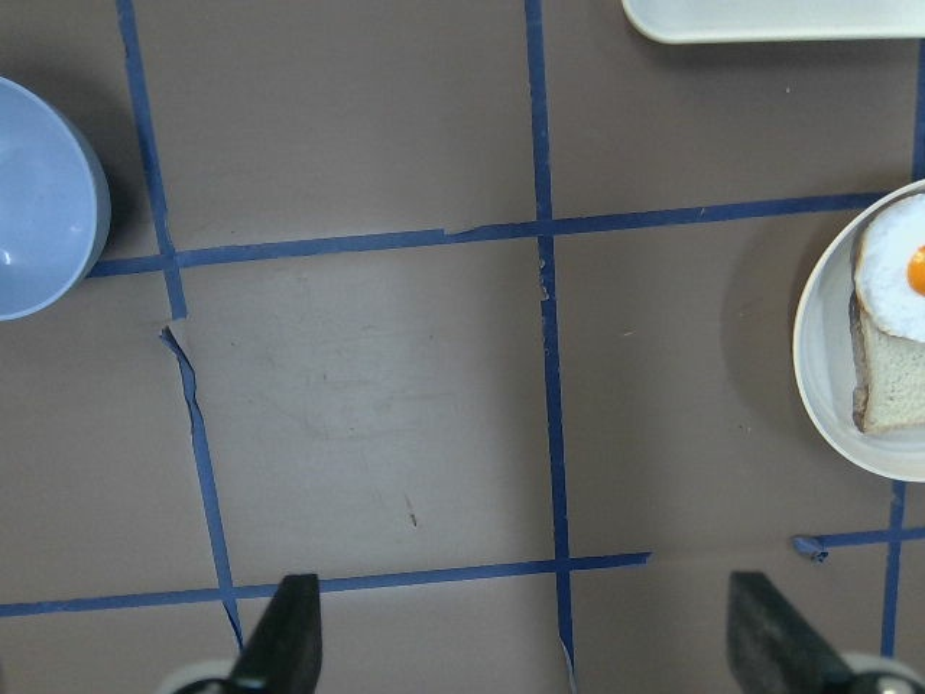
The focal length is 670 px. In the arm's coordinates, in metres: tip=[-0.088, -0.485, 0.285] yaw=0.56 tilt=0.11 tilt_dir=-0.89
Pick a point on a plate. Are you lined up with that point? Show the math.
Plate: pixel (824, 357)
Spot straight below the gripper: (479, 344)
Error right in the picture: about 0.225 m
Error up in the picture: about -0.009 m
Picture right, in the arm's axes = (cos(yaw), sin(yaw)) = (cos(0.56), sin(0.56)) = (0.847, 0.531)
Picture up, in the arm's axes = (-sin(yaw), cos(yaw)) = (-0.531, 0.847)
Move = error right * picture right + error up * picture up = 0.225 * (0.847, 0.531) + (-0.009) * (-0.531, 0.847) = (0.195, 0.112) m
New position = tip + move = (-0.088, -0.485) + (0.195, 0.112) = (0.107, -0.373) m
Distance to move = sqrt(0.195^2 + 0.112^2) = 0.225 m
Lined up (within 0.02 m)? 0.225 >= 0.02, so no
